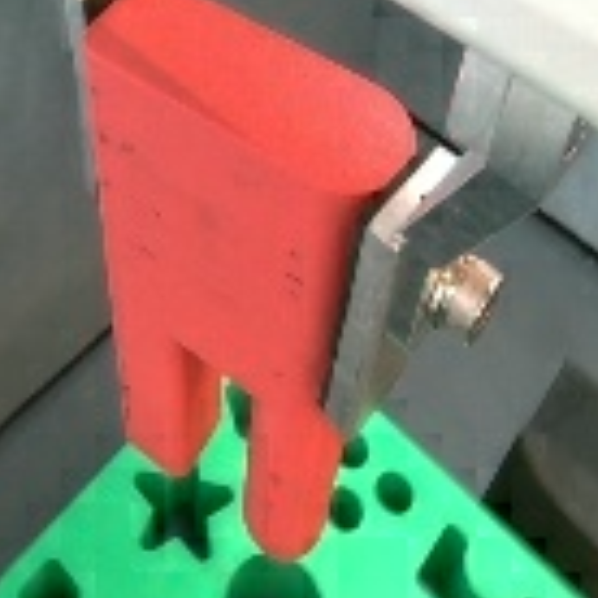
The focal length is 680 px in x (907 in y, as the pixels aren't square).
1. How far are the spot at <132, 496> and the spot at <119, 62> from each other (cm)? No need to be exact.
26
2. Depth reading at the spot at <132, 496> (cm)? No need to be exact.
36
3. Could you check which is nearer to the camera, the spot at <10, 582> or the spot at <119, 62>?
spot at <119, 62>
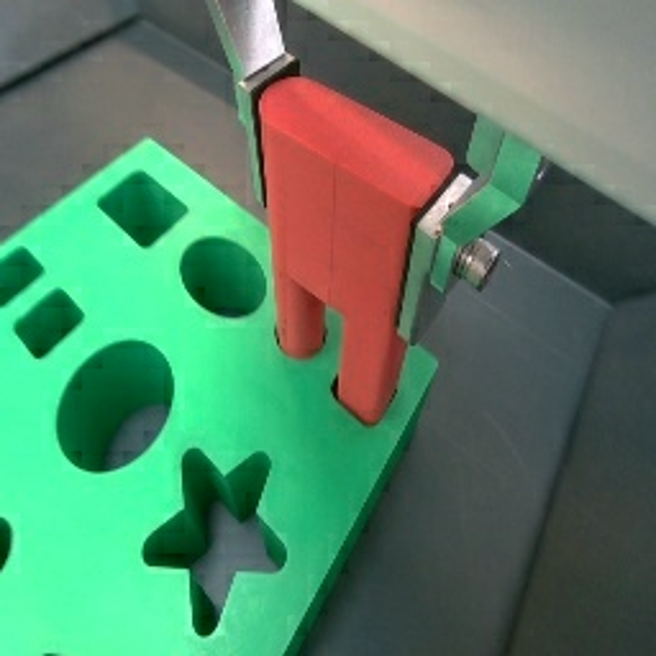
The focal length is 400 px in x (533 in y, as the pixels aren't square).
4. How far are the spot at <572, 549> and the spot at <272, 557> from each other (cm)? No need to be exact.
15
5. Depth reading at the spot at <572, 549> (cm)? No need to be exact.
20
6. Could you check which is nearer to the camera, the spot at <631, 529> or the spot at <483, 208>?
spot at <483, 208>
